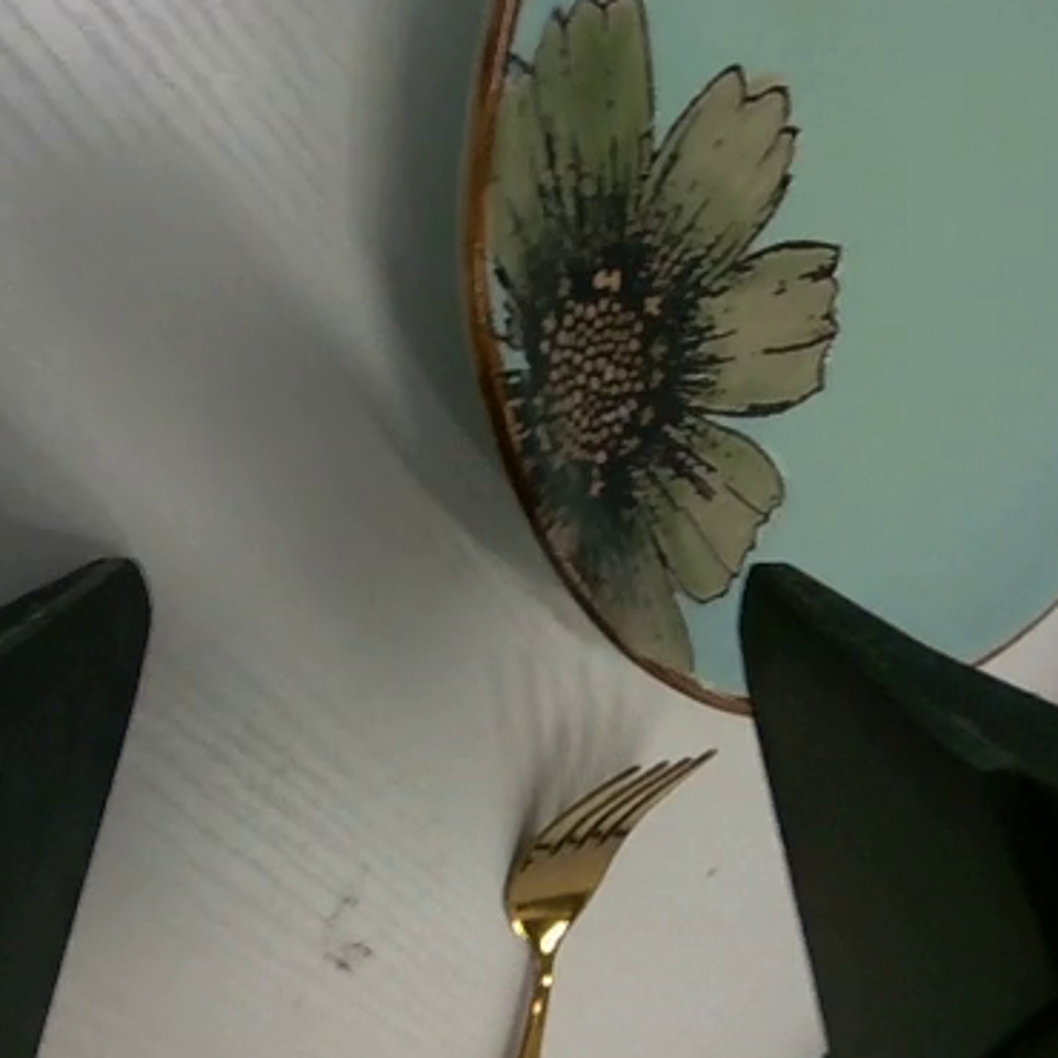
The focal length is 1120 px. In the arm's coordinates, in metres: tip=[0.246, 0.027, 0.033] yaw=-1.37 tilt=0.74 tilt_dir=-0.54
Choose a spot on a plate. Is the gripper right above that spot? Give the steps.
Plate: pixel (916, 81)
Spot straight below the gripper: (375, 527)
Error right in the picture ~ 0.101 m
Error up in the picture ~ 0.062 m
Picture right, in the arm's axes = (cos(yaw), sin(yaw)) = (cos(-1.37), sin(-1.37)) = (0.199, -0.980)
Picture up, in the arm's axes = (-sin(yaw), cos(yaw)) = (0.980, 0.199)
Move = error right * picture right + error up * picture up = 0.101 * (0.199, -0.980) + 0.062 * (0.980, 0.199) = (0.081, -0.087) m
Target = tip + move = (0.246, 0.027) + (0.081, -0.087) = (0.327, -0.060) m
Length of the move = sqrt(0.081**2 + (-0.087)**2) = 0.119 m
Lined up (within 0.02 m)? 0.119 >= 0.02, so no
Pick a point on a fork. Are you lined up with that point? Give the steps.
Fork: pixel (561, 867)
Spot straight below the gripper: (375, 527)
Error right in the picture ~ 0.036 m
Error up in the picture ~ -0.079 m
Picture right, in the arm's axes = (cos(yaw), sin(yaw)) = (cos(-1.37), sin(-1.37)) = (0.199, -0.980)
Picture up, in the arm's axes = (-sin(yaw), cos(yaw)) = (0.980, 0.199)
Move = error right * picture right + error up * picture up = 0.036 * (0.199, -0.980) + (-0.079) * (0.980, 0.199) = (-0.070, -0.051) m
Target = tip + move = (0.246, 0.027) + (-0.070, -0.051) = (0.176, -0.024) m
Length of the move = sqrt((-0.070)**2 + (-0.051)**2) = 0.087 m
Lined up (within 0.02 m)? 0.087 >= 0.02, so no
